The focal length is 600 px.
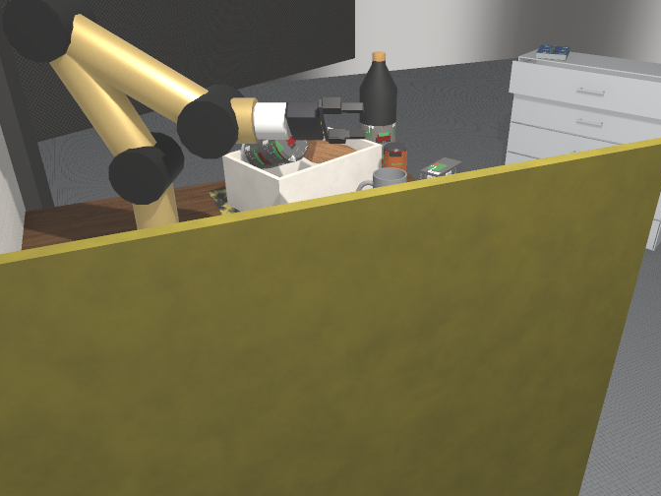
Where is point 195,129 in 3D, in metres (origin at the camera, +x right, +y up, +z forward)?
(-0.218, 0.192, 0.981)

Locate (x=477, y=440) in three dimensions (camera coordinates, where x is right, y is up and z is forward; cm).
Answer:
(23.3, -30.4, 93.9)

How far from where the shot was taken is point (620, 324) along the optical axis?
0.944m

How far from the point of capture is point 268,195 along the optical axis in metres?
1.251

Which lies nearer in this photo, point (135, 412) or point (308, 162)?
point (135, 412)

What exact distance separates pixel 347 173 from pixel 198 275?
0.756m

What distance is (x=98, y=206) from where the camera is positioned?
1.398 meters

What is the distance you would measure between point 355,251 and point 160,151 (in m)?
0.525

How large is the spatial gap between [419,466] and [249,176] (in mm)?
683

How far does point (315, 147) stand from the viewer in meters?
1.351

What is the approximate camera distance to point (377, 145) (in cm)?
137.5

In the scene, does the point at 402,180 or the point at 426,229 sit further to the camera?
the point at 402,180

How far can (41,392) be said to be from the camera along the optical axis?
0.618 meters

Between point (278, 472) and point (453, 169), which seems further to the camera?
point (453, 169)

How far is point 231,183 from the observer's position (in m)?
1.345

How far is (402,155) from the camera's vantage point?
131.9cm

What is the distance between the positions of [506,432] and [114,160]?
2.591 feet
